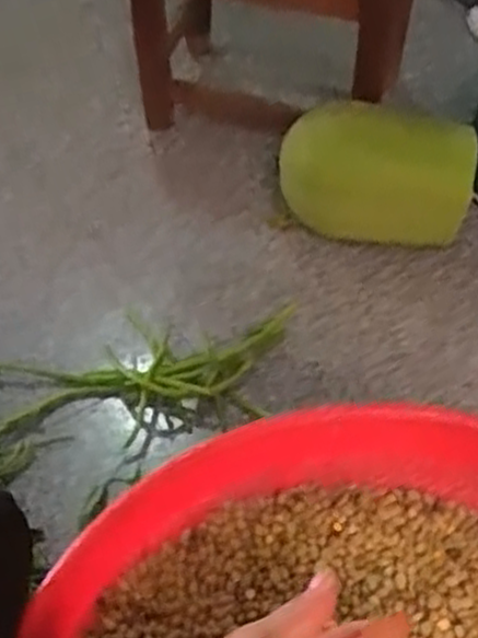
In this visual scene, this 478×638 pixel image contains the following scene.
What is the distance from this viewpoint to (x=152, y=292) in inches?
42.86

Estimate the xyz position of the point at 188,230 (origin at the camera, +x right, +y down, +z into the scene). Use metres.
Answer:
(-0.065, -0.116, 1.169)

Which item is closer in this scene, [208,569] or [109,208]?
[208,569]

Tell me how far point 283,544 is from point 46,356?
1.757 ft

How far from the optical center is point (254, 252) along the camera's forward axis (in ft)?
3.651

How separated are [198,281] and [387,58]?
0.394m

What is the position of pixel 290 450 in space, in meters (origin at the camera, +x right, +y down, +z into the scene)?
(0.036, 0.092, 0.579)

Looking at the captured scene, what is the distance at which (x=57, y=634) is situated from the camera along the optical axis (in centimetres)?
49.3

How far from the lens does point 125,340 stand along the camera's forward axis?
1011 millimetres

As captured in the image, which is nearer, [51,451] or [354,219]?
[51,451]

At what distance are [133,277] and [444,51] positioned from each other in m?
0.671

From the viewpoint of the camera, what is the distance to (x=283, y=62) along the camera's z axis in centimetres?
133.8

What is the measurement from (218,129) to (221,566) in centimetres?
81.6

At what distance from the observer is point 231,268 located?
42.50 inches

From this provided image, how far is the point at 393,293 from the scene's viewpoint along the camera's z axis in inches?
42.96

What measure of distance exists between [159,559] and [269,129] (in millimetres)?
819

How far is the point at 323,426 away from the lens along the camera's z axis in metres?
0.578

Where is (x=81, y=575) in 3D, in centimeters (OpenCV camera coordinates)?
(-9.6, 15.6, 50.6)

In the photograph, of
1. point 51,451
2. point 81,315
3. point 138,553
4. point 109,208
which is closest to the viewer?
point 138,553

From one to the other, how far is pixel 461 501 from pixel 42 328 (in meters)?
0.611

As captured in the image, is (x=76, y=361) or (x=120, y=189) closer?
(x=76, y=361)

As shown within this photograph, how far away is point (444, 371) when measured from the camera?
1.008m

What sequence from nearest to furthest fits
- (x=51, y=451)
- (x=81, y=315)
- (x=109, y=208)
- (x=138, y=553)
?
(x=138, y=553), (x=51, y=451), (x=81, y=315), (x=109, y=208)
